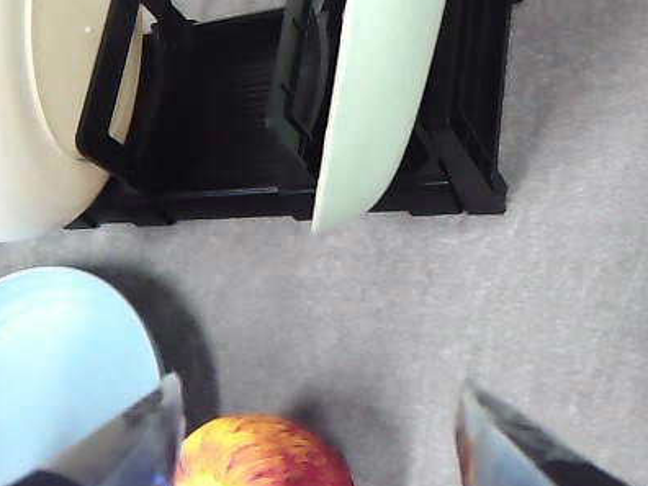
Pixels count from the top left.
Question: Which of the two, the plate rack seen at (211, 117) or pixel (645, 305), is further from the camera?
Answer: The plate rack seen at (211, 117)

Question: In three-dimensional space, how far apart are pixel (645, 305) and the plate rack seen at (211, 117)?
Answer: 9.3 inches

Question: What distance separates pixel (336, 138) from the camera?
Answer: 7.9 inches

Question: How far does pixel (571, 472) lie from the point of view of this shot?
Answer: 3.8 inches

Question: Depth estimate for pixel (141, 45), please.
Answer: 15.8 inches

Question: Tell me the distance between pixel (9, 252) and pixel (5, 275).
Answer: 0.6 inches

